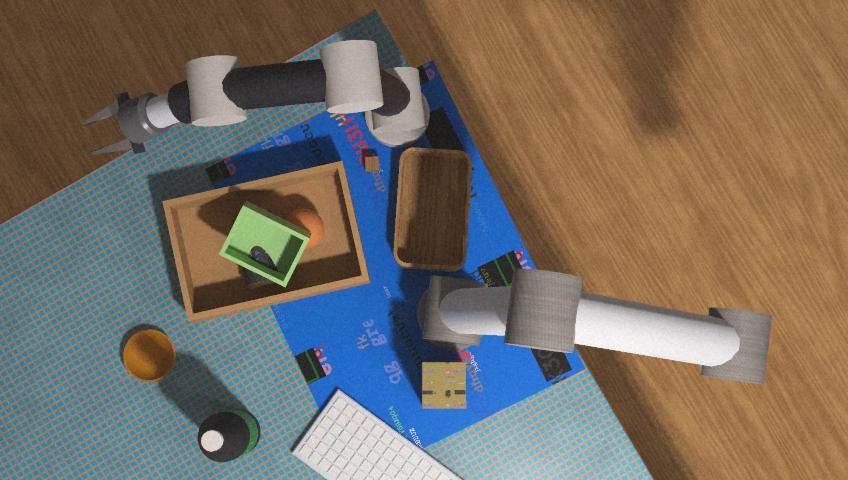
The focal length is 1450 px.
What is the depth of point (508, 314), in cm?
189.5
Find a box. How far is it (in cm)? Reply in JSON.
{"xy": [443, 385], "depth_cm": 222.5}
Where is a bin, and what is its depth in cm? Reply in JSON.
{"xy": [266, 236], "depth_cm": 236.2}
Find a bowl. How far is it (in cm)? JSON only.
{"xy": [149, 355], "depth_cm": 241.4}
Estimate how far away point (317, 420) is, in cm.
239.4
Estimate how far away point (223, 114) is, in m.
2.12
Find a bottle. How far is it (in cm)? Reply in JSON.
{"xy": [228, 435], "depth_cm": 217.3}
